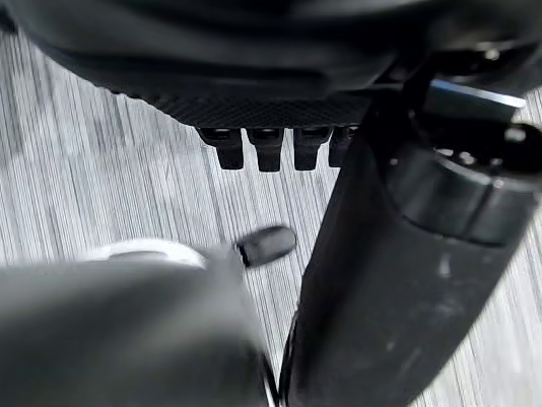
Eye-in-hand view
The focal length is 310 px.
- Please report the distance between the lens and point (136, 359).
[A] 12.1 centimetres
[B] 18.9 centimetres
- A
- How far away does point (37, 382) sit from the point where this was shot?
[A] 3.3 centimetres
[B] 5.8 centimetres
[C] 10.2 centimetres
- C
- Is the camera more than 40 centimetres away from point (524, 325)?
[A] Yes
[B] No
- A
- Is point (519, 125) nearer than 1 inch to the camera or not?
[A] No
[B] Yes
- A
